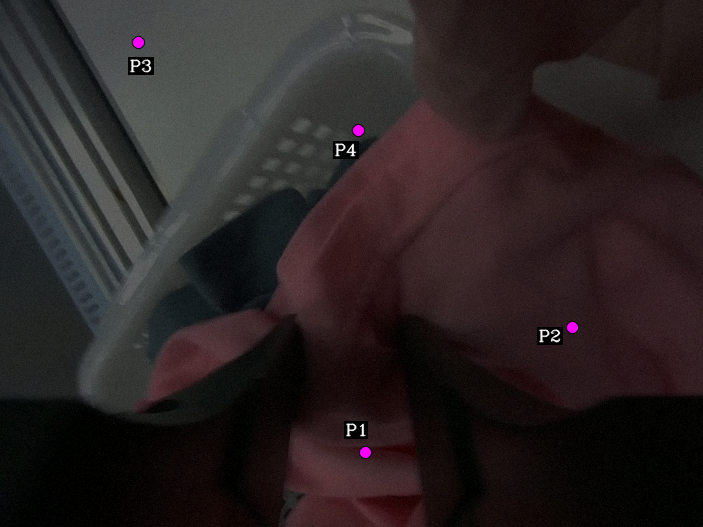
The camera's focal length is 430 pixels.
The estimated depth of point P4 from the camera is 18.2 centimeters.
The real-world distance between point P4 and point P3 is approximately 20.9 centimeters.
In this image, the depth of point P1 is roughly 14.1 centimeters.
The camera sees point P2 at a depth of 12.0 centimeters.
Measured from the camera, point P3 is 29.1 centimeters away.
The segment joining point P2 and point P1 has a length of 7.5 centimeters.
